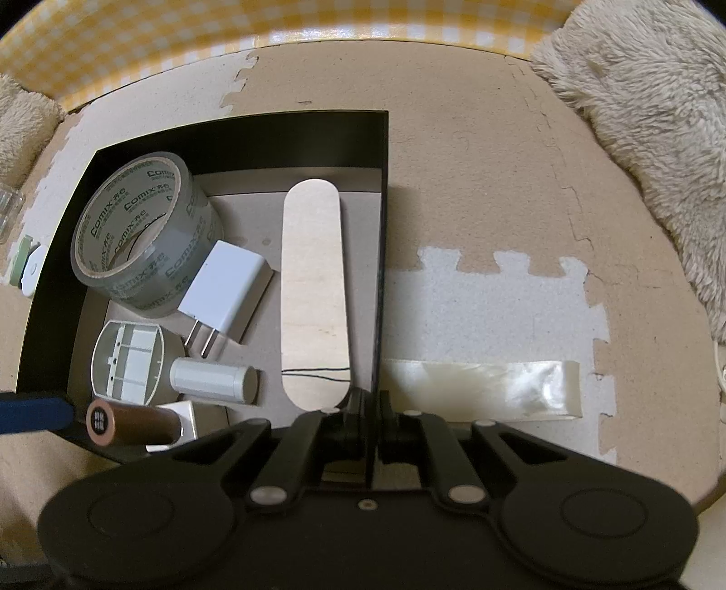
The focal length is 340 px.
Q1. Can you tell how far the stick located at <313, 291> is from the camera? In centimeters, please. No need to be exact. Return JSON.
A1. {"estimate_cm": 17}

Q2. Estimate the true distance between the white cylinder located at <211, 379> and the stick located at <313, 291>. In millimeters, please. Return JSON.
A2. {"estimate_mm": 69}

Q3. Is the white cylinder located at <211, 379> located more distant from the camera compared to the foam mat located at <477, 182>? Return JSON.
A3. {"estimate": false}

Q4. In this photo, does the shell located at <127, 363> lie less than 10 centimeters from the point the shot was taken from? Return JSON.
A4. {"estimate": false}

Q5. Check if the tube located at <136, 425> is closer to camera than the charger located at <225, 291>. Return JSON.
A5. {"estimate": true}

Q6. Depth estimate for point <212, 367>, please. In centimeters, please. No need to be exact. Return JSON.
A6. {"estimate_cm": 15}

